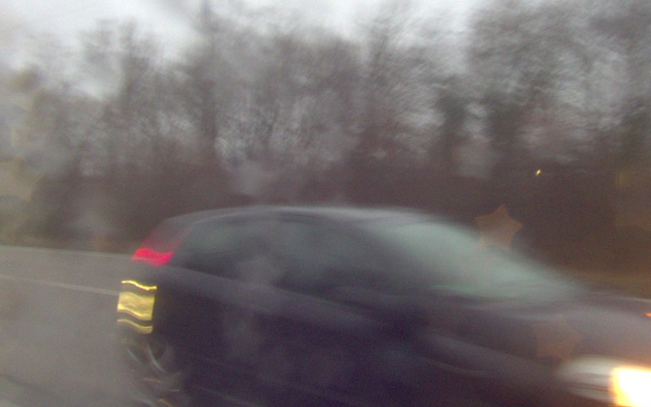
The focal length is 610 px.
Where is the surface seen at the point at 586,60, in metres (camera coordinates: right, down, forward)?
(10.93, -5.82, 26.18)

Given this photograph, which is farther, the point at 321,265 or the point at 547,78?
the point at 547,78

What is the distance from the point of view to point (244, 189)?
74.5ft

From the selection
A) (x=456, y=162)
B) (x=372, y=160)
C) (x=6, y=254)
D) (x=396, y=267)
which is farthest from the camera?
(x=372, y=160)

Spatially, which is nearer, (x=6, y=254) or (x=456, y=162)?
(x=6, y=254)

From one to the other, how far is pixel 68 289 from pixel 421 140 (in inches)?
529

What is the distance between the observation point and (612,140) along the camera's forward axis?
1728 centimetres

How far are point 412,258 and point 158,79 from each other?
34296 millimetres

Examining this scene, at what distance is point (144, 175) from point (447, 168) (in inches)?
519

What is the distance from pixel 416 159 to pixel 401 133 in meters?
1.43

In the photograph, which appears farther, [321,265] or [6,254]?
[6,254]

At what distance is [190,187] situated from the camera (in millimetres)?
23942

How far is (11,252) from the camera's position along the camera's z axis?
18792 mm

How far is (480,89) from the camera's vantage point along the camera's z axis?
2866 centimetres

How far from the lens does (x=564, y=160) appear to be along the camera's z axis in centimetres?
1665

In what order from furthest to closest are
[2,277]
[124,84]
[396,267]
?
[124,84], [2,277], [396,267]

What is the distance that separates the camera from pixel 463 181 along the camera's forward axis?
20442 millimetres

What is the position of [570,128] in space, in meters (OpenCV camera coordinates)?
(7.25, -2.16, 18.52)

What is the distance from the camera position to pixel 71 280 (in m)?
11.6

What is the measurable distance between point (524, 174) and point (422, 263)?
562 inches

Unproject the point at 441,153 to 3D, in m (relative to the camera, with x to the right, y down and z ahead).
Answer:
(3.95, -1.66, 21.06)

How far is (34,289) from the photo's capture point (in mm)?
10475

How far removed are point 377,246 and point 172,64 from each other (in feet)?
8.39
